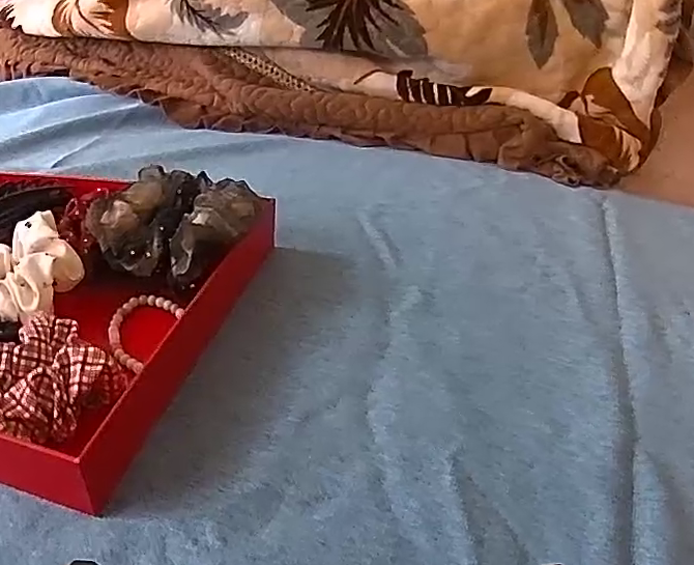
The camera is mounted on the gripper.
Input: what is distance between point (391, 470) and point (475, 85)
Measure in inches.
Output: about 16.3 inches
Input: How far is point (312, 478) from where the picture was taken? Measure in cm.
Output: about 26.0 centimetres
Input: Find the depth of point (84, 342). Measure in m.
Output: about 0.294 metres
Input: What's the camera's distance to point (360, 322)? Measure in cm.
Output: about 35.8 centimetres
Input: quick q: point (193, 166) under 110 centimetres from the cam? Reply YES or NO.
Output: YES
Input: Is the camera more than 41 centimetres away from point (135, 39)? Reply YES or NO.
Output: YES
